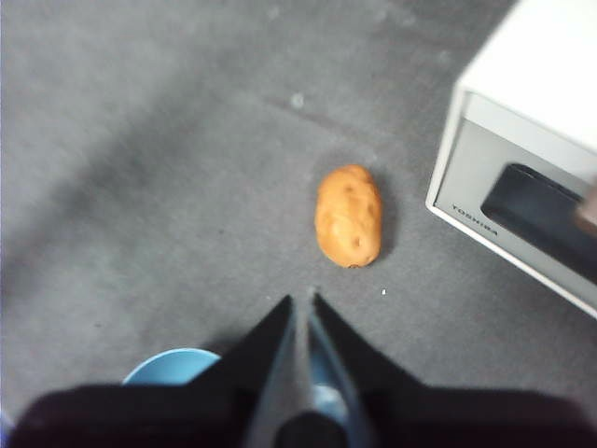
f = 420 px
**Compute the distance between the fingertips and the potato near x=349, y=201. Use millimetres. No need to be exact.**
229 millimeters

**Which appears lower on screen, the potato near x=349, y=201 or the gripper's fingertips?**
the gripper's fingertips

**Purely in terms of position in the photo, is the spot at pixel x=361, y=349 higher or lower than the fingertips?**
lower

